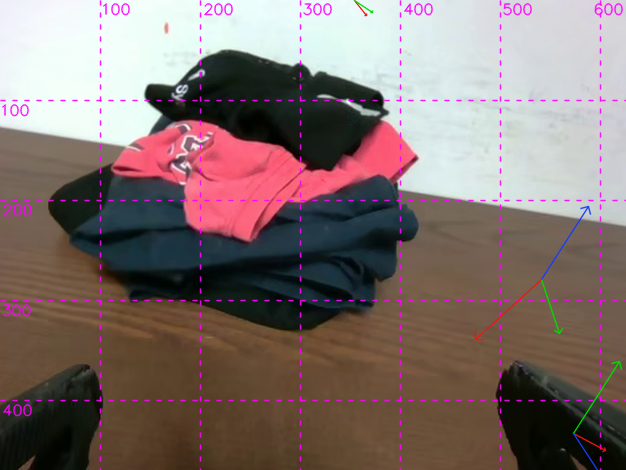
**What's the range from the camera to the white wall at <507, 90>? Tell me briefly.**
I'd say 56.0 centimetres.

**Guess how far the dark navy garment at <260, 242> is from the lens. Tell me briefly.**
Roughly 30.5 centimetres.

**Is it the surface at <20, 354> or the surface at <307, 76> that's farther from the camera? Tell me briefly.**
That would be the surface at <307, 76>.

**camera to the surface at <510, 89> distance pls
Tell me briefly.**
55.9 centimetres, roughly.

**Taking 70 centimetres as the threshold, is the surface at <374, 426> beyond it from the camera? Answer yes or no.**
No

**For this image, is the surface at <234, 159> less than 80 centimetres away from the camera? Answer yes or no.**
Yes

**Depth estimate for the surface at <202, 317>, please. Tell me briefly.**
Around 34.2 centimetres.

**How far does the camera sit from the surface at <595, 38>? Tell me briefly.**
That's 52.7 centimetres.

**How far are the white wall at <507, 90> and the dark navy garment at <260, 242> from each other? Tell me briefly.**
I'd say 43.5 centimetres.

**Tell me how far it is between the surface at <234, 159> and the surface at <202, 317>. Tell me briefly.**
Around 12.9 centimetres, point to point.

